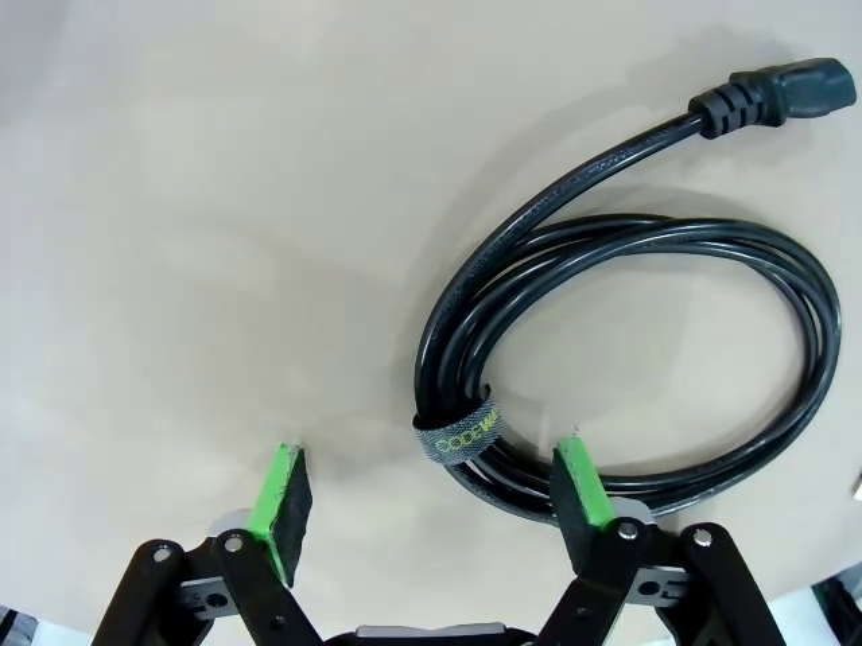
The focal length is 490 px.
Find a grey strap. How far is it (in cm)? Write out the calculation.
Position in the image: (454, 438)
Edges: (426, 452), (499, 414)
Span in the image = sqrt((499 - 426)^2 + (452 - 414)^2) = 82 px
True span: about 2.3 cm
Distance = focal length * true span / span in the image = 490 * 2.3 / 82 = 13.7 cm
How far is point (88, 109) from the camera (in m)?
0.104
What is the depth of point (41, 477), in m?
0.150
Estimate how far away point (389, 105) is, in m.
0.113
